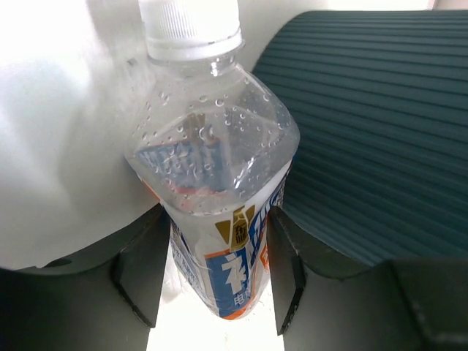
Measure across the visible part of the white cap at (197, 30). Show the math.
Real size ~ 3.6 cm
Edges: (145, 30), (240, 30)
Size in pixels = 240 - 145 = 95 px
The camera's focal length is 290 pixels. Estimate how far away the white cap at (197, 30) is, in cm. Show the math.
Distance = focal length * real size / size in pixels = 290 * 3.6 / 95 = 11.0 cm
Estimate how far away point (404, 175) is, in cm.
12.4
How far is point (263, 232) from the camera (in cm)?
12.9
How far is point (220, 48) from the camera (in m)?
0.110
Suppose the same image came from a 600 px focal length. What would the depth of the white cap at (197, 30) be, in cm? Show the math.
Distance = focal length * real size / size in pixels = 600 * 3.6 / 95 = 22.7 cm
